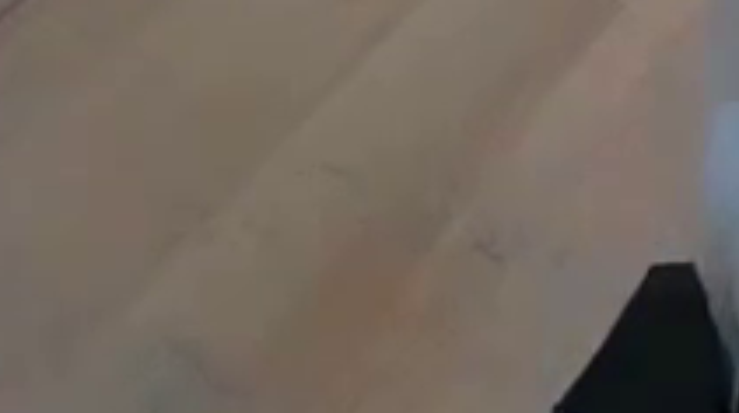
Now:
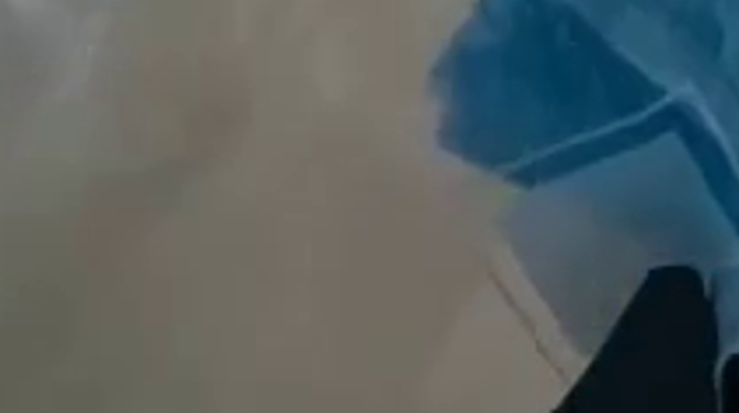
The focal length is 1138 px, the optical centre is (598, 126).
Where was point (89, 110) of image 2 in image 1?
[472, 2]
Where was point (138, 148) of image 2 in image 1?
[516, 41]
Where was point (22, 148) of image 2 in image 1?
[414, 35]
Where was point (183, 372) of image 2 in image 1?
[557, 261]
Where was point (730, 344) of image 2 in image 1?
on the gripper
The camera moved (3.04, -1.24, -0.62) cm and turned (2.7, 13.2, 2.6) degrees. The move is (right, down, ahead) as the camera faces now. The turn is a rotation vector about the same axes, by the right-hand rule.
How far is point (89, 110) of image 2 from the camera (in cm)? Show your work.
Same point in image 1: (472, 2)
Lens distortion: small
With the camera's turn undone = (472, 2) rotated by (-2.7, -13.2, -2.6) degrees = (191, 63)
Parallax in x = 191 − 89 = 102 px
Pixels from centre = 191 − 598 = -407 px
Depth = (focal length × move right − pixels from centre × move ahead) / parallax = (1138 × 3.04 − (-407) × (-0.62)) / 102 = (3459.52 − 252.34) / 102 = 3207.18 / 102 = 31.4 cm
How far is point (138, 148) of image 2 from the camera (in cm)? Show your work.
Same point in image 1: (516, 41)
Lens distortion: small
With the camera's turn undone = (516, 41) rotated by (-2.7, -13.2, -2.6) degrees = (241, 102)
Parallax in x = 241 − 138 = 103 px
Pixels from centre = 241 − 598 = -357 px
Depth = (focal length × move right − pixels from centre × move ahead) / parallax = (1138 × 3.04 − (-357) × (-0.62)) / 103 = (3459.52 − 221.34) / 103 = 3238.18 / 103 = 31.4 cm
